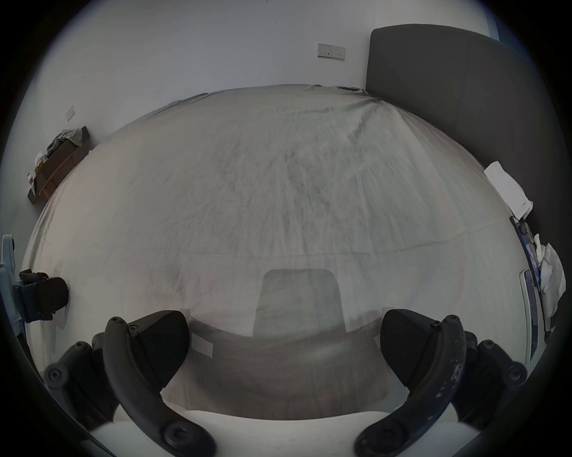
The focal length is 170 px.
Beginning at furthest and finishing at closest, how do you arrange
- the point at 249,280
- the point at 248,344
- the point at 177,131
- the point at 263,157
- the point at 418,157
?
the point at 177,131
the point at 418,157
the point at 263,157
the point at 249,280
the point at 248,344

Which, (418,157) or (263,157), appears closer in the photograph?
(263,157)

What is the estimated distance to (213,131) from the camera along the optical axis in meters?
0.243

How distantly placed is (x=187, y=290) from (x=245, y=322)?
0.133 ft

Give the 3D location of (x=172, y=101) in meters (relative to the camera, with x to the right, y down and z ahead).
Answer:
(-0.750, -0.836, 0.731)

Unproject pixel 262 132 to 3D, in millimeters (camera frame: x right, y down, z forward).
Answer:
(-34, -143, 222)

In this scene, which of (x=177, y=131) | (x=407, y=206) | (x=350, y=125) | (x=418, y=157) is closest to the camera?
(x=407, y=206)

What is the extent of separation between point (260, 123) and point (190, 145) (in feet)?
0.392

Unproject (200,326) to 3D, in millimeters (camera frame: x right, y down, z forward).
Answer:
(-44, 50, 70)

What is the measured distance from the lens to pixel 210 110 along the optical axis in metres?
0.370

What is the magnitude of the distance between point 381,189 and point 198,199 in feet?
0.547

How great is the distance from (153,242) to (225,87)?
3.687 ft

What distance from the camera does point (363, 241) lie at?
106mm

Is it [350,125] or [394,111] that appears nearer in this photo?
[350,125]

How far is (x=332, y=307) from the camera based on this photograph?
82mm

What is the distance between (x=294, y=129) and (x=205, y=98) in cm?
75.9

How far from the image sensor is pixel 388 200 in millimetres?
131

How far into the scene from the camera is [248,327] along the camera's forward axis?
0.075m

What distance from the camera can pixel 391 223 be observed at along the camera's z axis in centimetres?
11.5

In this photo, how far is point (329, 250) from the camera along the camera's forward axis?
10.3 centimetres

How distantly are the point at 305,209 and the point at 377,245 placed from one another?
5.8 cm

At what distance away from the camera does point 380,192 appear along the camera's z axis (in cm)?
13.8

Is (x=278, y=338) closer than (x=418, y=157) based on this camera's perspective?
Yes
